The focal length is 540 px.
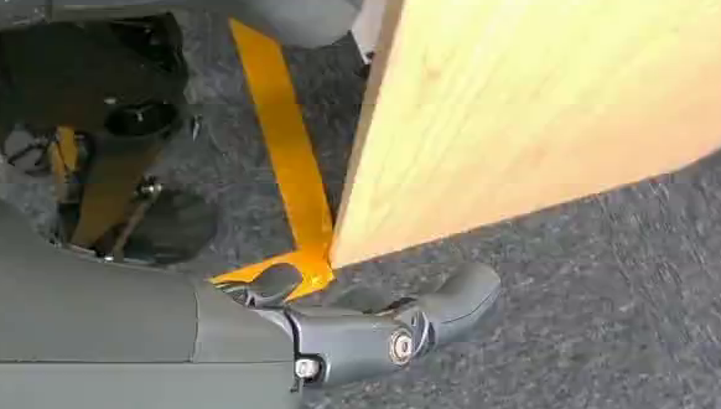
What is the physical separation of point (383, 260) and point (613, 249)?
14.42 inches

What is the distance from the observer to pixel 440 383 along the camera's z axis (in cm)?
72.9

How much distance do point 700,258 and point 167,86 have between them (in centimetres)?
85.8

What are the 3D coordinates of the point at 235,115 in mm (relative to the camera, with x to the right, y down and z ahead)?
(-183, -130, 791)

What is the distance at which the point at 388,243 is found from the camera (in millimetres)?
704

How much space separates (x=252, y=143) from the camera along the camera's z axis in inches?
30.88

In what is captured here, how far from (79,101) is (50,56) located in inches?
1.80

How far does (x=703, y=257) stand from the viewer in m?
0.855

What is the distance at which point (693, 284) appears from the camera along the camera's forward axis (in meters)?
0.839

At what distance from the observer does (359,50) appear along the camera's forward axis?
0.852m

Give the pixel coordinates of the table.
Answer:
(595, 63)

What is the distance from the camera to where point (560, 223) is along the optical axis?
82.7 centimetres

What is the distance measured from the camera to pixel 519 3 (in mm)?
246

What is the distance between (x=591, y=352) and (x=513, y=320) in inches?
5.03

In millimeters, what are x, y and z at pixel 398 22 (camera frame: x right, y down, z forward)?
(16, -77, 231)
